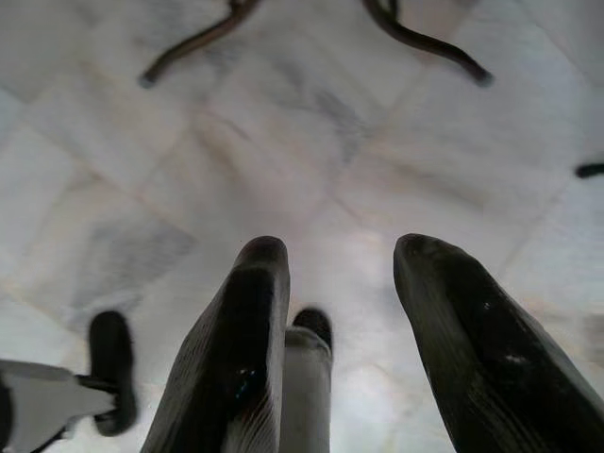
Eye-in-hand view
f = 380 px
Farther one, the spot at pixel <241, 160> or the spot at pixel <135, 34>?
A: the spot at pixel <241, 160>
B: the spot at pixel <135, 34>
B: the spot at pixel <135, 34>
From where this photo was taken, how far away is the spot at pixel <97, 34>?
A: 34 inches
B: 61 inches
A: 34 inches
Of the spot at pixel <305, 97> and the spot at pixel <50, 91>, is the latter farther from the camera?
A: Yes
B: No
A: Yes
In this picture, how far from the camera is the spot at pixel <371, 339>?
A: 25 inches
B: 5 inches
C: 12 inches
A: 25 inches
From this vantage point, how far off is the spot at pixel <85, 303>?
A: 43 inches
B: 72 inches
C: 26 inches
C: 26 inches
